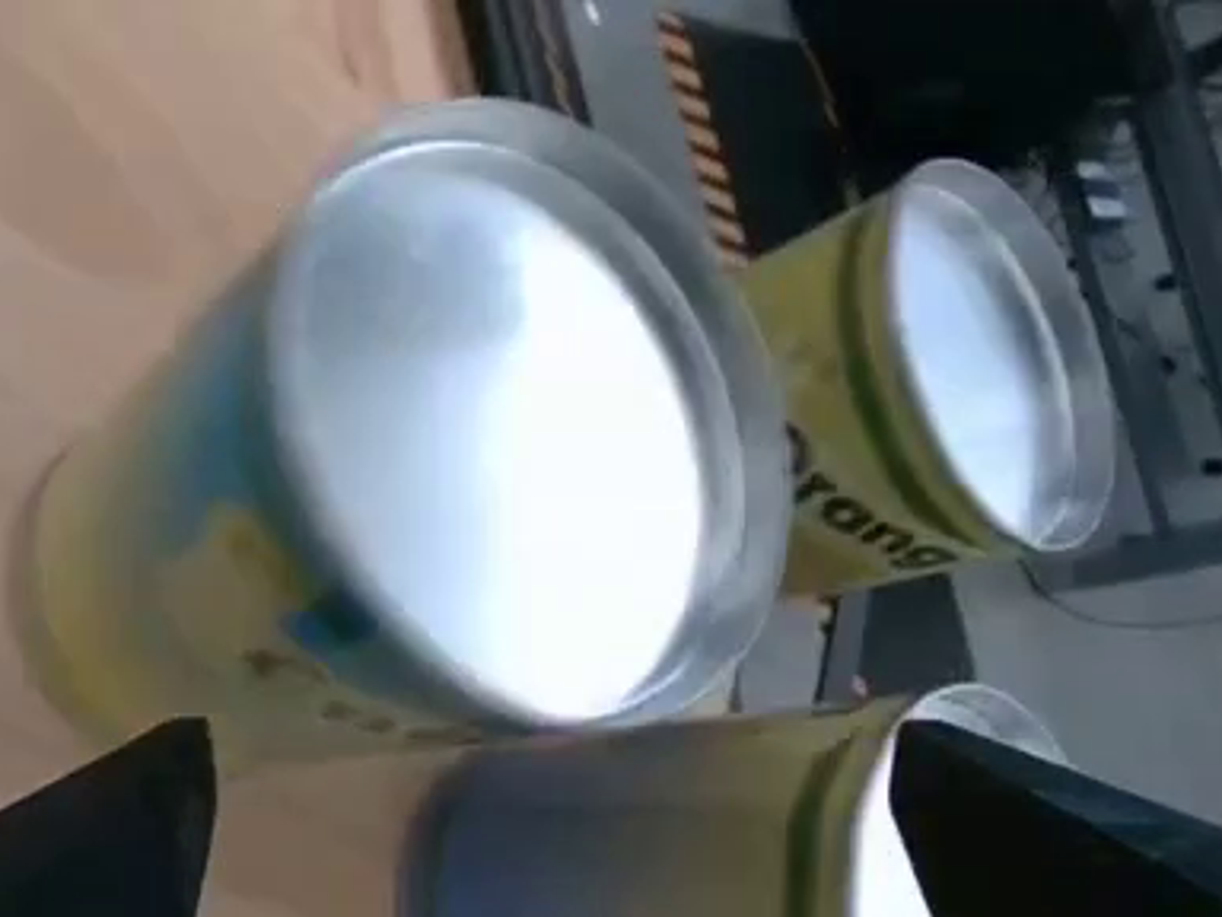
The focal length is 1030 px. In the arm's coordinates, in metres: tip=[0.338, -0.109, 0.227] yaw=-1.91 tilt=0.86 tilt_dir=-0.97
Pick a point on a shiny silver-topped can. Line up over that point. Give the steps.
Shiny silver-topped can: at (412, 523)
Where the gripper would land: (563, 755)
Offset right in the picture: about -0.019 m
Offset up in the picture: about 0.022 m
Picture right, in the arm's axes = (cos(yaw), sin(yaw)) = (cos(-1.91), sin(-1.91)) = (-0.333, -0.943)
Picture up, in the arm's axes = (-sin(yaw), cos(yaw)) = (0.943, -0.333)
Move = offset right * picture right + offset up * picture up = -0.019 * (-0.333, -0.943) + 0.022 * (0.943, -0.333) = (0.027, 0.011) m
New position = tip + move = (0.338, -0.109) + (0.027, 0.011) = (0.365, -0.098) m
Distance to move = sqrt(0.027^2 + 0.011^2) = 0.029 m
Lined up before moving (within 0.02 m)? 0.029 >= 0.02, so no
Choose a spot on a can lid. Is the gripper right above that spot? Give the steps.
Can lid: at (513, 351)
Where the gripper would land: (563, 755)
Offset right in the picture: about -0.007 m
Offset up in the picture: about 0.045 m
Picture right, in the arm's axes = (cos(yaw), sin(yaw)) = (cos(-1.91), sin(-1.91)) = (-0.333, -0.943)
Picture up, in the arm's axes = (-sin(yaw), cos(yaw)) = (0.943, -0.333)
Move = offset right * picture right + offset up * picture up = -0.007 * (-0.333, -0.943) + 0.045 * (0.943, -0.333) = (0.045, -0.008) m
New position = tip + move = (0.338, -0.109) + (0.045, -0.008) = (0.383, -0.117) m
Distance to move = sqrt(0.045^2 + (-0.008)^2) = 0.046 m
Lined up (within 0.02 m)? 0.046 >= 0.02, so no
